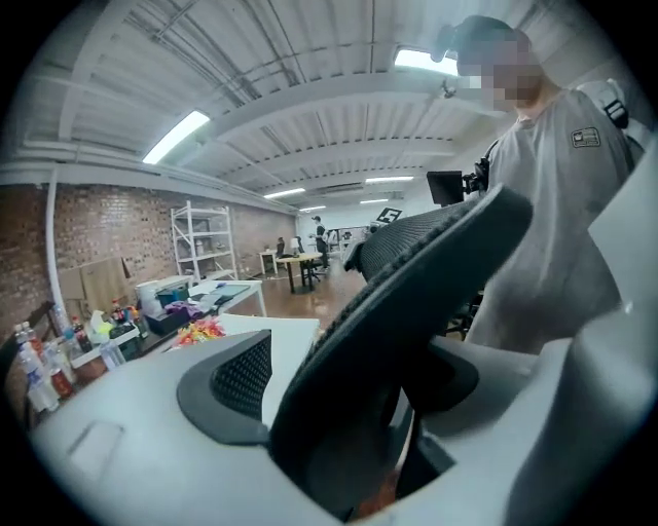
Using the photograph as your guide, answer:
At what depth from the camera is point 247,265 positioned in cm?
431.0

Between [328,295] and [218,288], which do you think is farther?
[328,295]

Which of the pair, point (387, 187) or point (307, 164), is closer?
point (307, 164)

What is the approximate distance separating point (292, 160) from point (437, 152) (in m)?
3.046

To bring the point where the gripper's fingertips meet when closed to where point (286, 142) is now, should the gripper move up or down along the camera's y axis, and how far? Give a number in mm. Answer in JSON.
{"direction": "up", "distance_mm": 2252}

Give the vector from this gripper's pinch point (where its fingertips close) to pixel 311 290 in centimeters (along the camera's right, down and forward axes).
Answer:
(-40.9, 56.1, 306.2)

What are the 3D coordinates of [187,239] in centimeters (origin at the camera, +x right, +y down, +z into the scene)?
(-251.8, -36.9, 215.8)

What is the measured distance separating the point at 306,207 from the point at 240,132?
3.280m

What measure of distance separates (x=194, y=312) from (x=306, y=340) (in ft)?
2.506

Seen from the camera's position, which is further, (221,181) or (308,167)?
(308,167)

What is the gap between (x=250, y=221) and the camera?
4545mm

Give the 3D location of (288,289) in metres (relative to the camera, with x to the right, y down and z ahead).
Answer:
(-0.930, 0.634, 3.344)

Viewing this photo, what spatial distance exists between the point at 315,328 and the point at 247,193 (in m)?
4.546

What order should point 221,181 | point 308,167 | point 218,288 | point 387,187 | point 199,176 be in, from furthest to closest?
point 387,187
point 308,167
point 221,181
point 199,176
point 218,288

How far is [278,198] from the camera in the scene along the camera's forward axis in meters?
4.684

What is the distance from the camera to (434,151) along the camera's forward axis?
2.433m

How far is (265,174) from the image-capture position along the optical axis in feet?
10.565

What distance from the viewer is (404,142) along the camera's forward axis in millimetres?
2484

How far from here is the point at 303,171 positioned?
3860mm

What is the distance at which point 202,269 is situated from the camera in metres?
2.750

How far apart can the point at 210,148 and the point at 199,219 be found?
66.71 inches

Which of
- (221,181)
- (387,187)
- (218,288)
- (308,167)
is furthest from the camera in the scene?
(387,187)

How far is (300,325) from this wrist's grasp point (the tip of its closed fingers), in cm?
60.9

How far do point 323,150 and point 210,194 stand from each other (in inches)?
106.69

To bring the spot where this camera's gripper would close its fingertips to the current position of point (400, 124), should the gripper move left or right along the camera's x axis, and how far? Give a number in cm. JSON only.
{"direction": "right", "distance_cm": 119.6}

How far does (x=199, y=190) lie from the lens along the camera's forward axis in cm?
258.3

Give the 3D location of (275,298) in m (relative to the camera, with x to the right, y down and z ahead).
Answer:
(-1.065, 0.729, 2.851)
